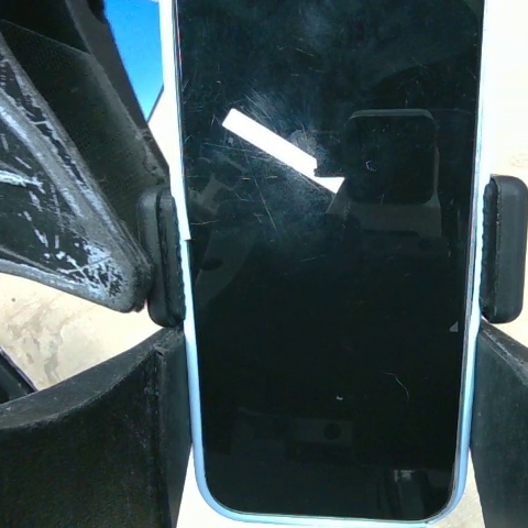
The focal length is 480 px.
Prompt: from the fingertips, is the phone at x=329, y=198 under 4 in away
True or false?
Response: True

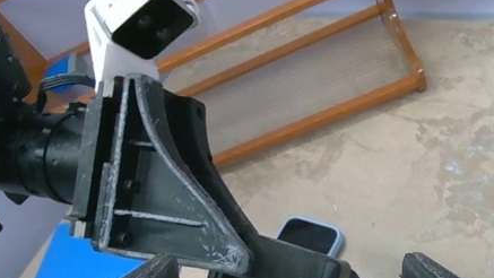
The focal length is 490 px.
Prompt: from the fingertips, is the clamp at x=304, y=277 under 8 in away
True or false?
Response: True

